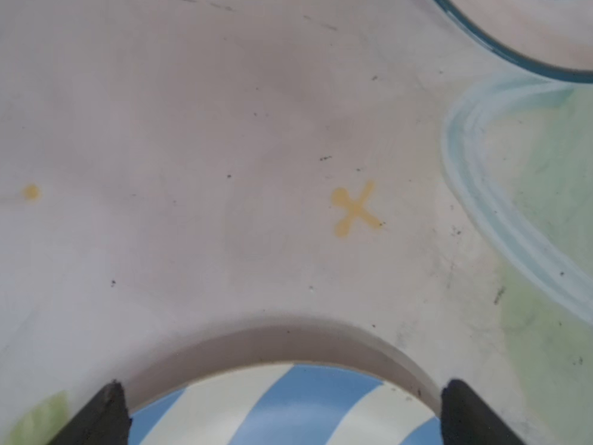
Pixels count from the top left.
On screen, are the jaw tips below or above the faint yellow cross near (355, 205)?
The jaw tips appear below the faint yellow cross near (355, 205) in the image.

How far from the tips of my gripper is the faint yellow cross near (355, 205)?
Estimated at 3.1 inches.

